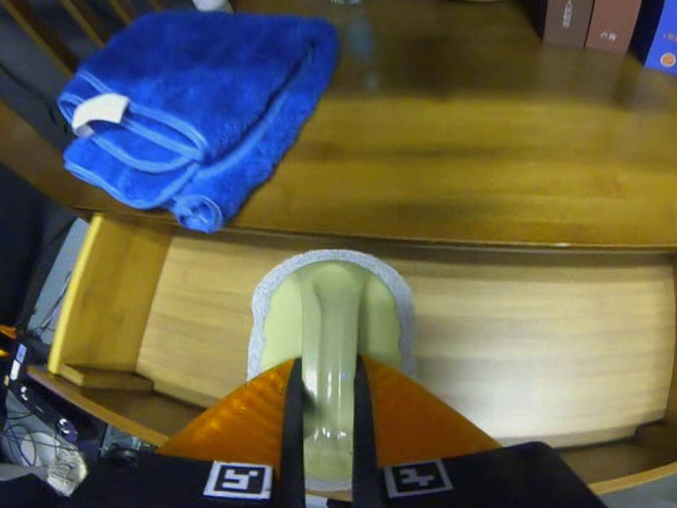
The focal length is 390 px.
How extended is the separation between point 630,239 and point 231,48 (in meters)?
0.281

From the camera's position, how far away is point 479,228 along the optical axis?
7.85 inches

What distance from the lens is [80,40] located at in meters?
0.237

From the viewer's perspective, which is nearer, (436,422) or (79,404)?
(436,422)

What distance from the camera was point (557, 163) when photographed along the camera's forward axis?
0.201 meters

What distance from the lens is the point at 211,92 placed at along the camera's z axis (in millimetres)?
209

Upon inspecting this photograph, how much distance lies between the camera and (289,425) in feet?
0.323

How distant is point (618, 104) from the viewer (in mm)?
203

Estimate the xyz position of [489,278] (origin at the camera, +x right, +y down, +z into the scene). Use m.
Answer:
(0.120, 0.025, 0.297)

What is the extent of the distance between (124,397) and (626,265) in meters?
0.433

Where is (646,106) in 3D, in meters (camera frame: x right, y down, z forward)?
(0.224, -0.110, 0.197)

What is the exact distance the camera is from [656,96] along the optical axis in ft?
0.645

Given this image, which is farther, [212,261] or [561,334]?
[212,261]

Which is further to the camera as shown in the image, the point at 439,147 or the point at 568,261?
the point at 568,261

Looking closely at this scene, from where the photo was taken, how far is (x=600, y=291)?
0.269 m

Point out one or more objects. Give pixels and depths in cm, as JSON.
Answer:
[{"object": "open drawer", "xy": [428, 345], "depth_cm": 29.5}, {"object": "counter", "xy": [490, 140], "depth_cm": 21.8}]

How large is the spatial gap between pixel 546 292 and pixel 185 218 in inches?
10.62

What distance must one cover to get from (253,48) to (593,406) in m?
0.399
